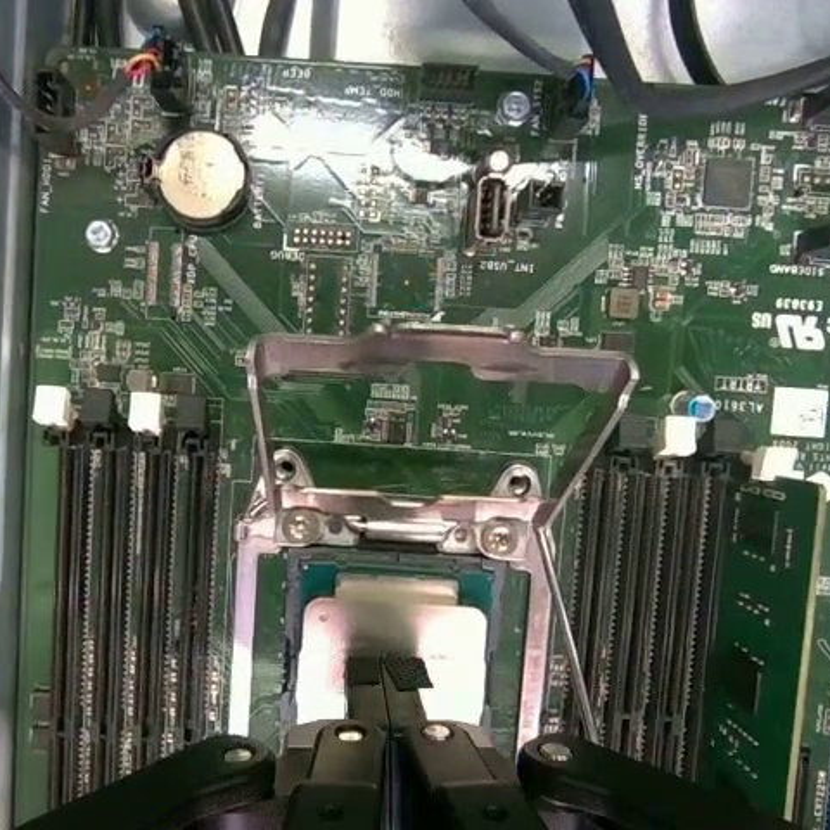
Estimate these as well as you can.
> Ignore everything else; how wide is the white label at <799, 410>? (Unit: centimetres) Reply in plain English.
I'd estimate 1.3 cm.
> Estimate the distance between the camera and the motherboard at <306, 440>. (Unit: centimetres) Reply in plain English.
The camera is 16.7 cm from the motherboard at <306, 440>.
> Depth reading at the white label at <799, 410>? (Unit: centimetres) Reply in plain English.
Maybe 16.6 cm.
